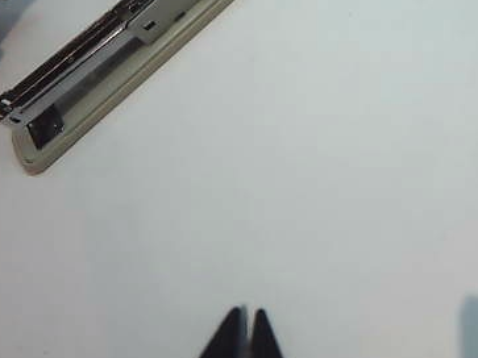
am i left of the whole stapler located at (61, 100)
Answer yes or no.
No.
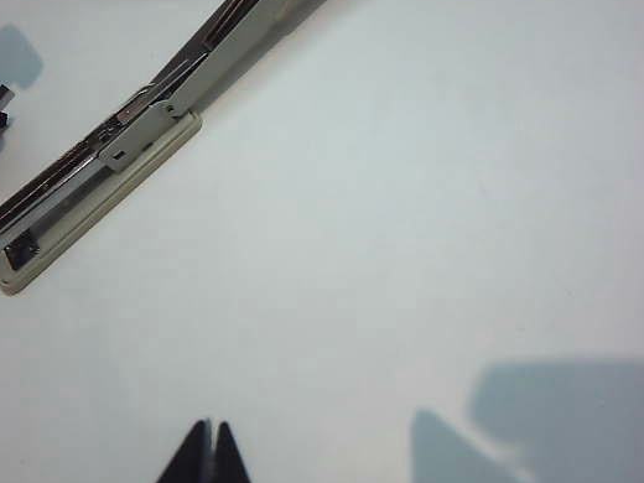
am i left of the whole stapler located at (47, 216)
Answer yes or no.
No.
